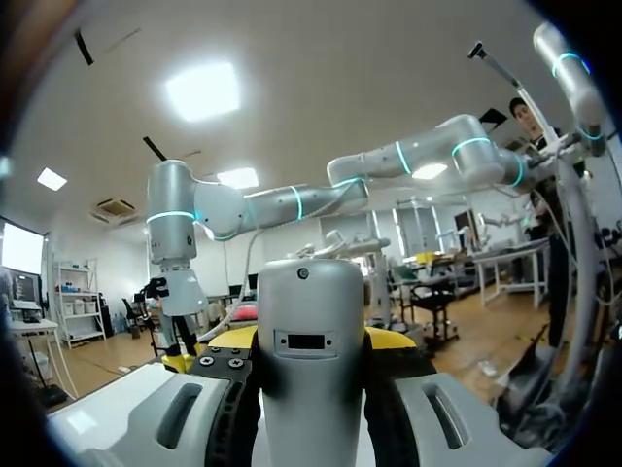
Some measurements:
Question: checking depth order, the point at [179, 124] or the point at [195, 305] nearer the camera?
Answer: point at [195, 305]

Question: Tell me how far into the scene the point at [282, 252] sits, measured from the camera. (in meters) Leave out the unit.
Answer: 4.90

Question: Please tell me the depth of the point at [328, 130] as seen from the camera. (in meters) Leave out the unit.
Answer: 2.32

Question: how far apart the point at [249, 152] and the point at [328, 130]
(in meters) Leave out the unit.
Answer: 1.06

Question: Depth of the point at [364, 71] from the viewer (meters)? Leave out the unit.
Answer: 1.41

